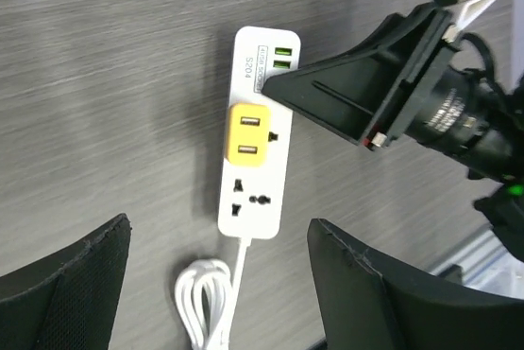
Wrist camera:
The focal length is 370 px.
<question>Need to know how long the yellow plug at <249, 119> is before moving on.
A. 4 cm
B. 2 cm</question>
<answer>A.</answer>
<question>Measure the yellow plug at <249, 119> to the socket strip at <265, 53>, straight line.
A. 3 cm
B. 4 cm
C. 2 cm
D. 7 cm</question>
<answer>D.</answer>
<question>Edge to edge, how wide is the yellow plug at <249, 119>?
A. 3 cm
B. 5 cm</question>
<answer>A.</answer>
